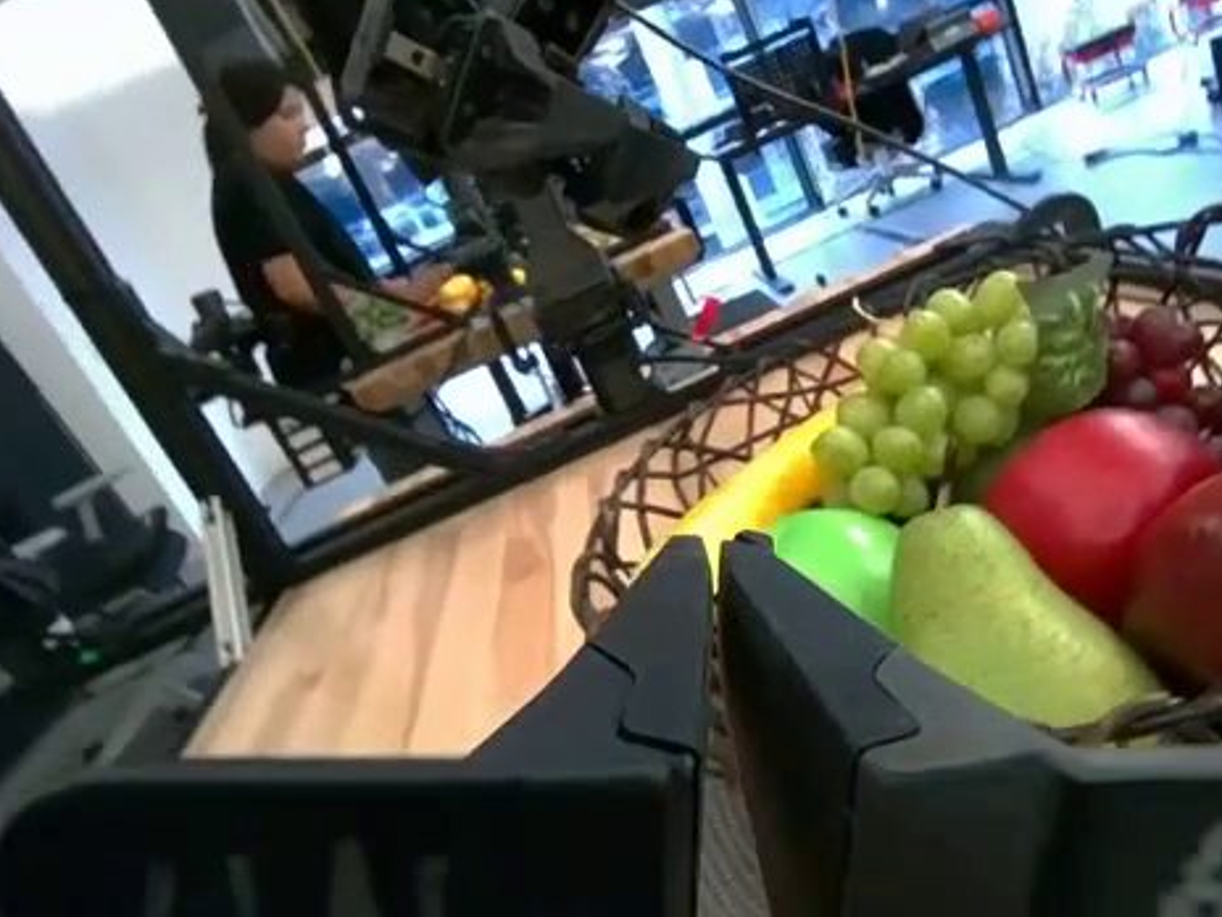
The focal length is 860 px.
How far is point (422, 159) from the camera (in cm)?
40.8
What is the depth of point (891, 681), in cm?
6.9
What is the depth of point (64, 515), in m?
3.83
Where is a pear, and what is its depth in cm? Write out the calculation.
Position in the image: (986, 623)
Endpoints: (901, 535), (1095, 721)
Span in pixels = sqrt((1095 - 901)^2 + (721 - 535)^2) = 269 px
Actual span ≈ 7.2 cm
Depth = focal length * actual span / span in pixels = 860 * 7.2 / 269 = 23.0 cm
